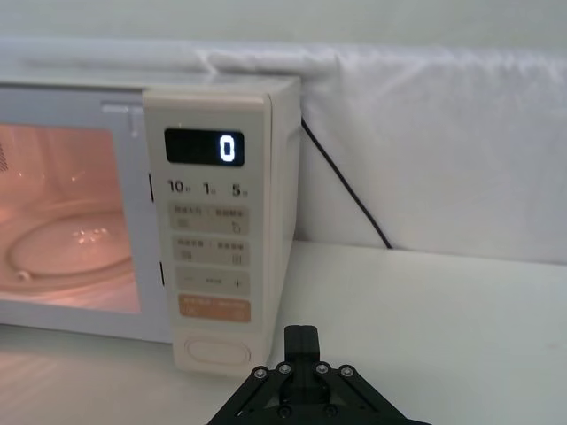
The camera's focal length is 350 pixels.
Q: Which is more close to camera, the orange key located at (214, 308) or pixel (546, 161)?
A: Should be the orange key located at (214, 308).
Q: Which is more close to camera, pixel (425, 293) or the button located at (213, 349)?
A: Should be the button located at (213, 349).
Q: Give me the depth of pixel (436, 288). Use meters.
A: Close to 0.471 meters.
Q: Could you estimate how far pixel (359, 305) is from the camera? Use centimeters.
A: Maybe 43.2 centimeters.
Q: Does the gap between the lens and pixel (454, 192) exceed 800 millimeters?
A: no
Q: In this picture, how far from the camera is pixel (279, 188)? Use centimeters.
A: Roughly 29.1 centimeters from the viewpoint.
